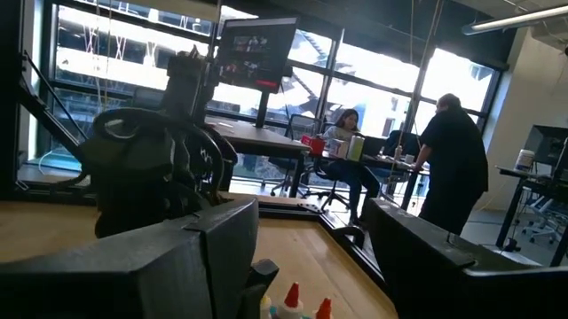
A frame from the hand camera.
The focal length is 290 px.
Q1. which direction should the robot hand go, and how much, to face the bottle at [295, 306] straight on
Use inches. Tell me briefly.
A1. About 0.2 in left and 8.0 in down.

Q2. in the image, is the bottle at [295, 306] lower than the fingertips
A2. Yes.

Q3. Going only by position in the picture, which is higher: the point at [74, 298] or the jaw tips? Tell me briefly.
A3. The jaw tips are higher in the picture.

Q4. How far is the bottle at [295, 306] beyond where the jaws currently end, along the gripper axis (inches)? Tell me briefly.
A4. 5.5 in along the approach axis.

